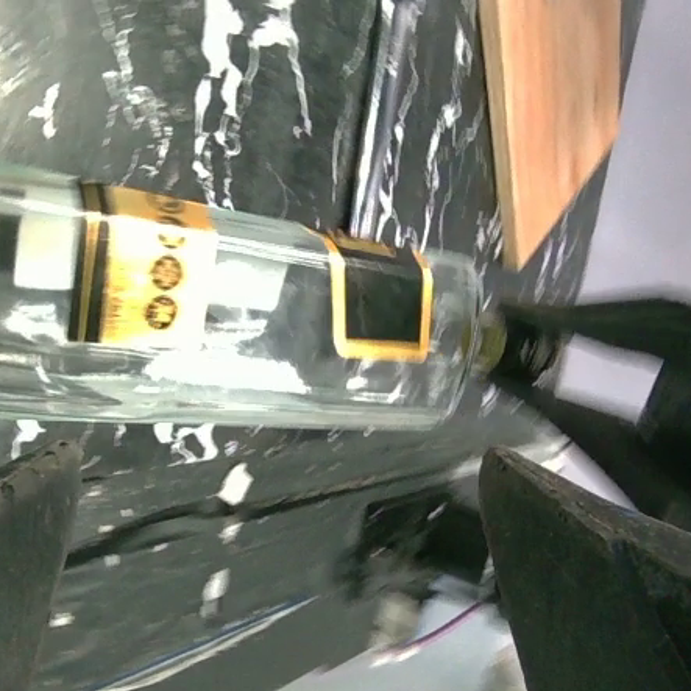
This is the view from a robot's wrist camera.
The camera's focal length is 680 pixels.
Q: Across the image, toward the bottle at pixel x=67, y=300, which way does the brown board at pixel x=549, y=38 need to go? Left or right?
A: Left.
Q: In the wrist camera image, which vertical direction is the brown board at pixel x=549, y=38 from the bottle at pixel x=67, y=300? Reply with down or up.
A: Up.
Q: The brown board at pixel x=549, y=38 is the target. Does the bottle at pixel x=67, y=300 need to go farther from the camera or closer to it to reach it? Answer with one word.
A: Farther.
